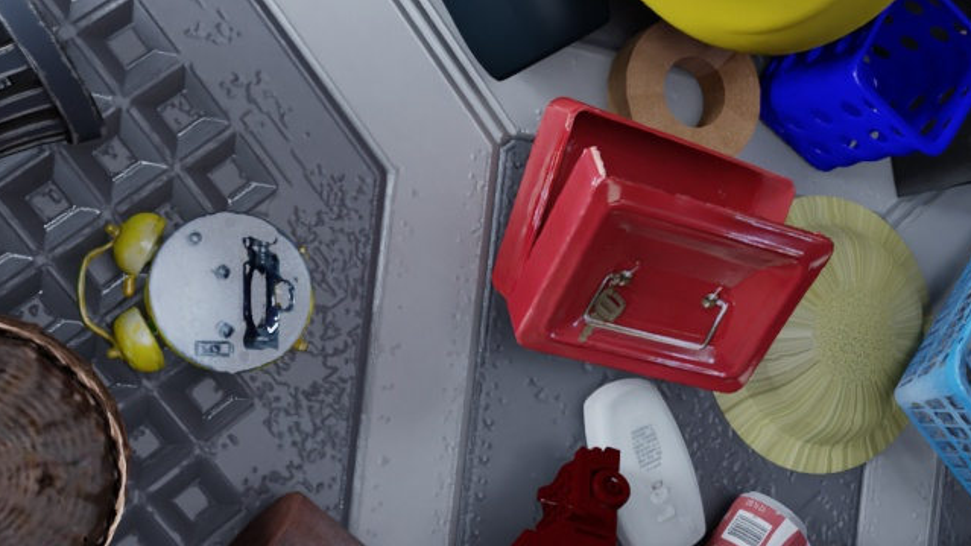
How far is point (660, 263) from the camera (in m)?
0.751
